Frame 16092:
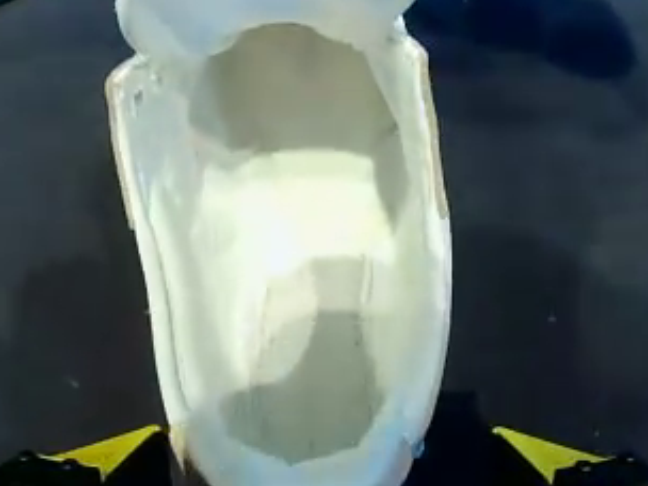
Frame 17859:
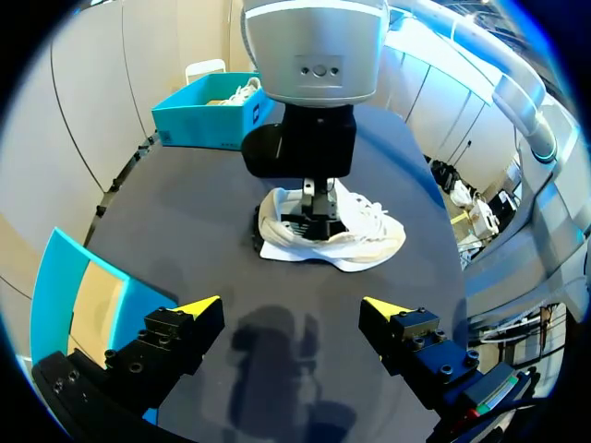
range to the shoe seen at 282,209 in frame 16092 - 0.203 meters
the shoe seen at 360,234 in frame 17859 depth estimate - 0.281 meters
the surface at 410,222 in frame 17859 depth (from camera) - 0.430 meters
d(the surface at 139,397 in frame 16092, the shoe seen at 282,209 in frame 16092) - 0.112 meters
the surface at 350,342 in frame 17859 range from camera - 0.275 meters
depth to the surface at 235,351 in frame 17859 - 0.250 meters
